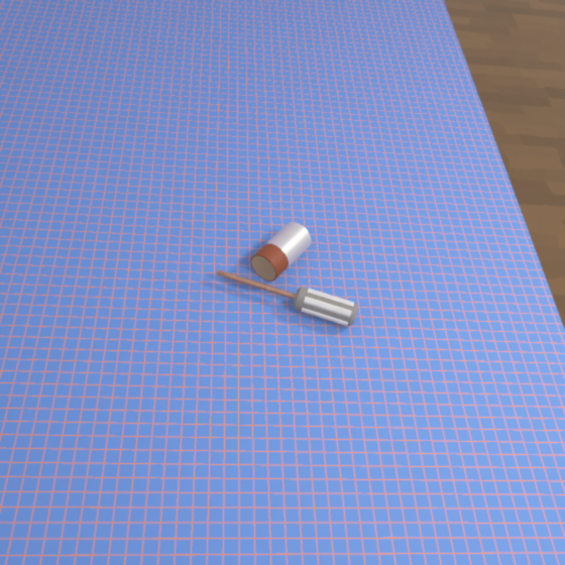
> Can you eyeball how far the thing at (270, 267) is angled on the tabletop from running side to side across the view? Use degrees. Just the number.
54
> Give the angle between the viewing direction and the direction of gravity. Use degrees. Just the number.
40
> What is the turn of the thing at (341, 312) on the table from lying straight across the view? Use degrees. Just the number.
17
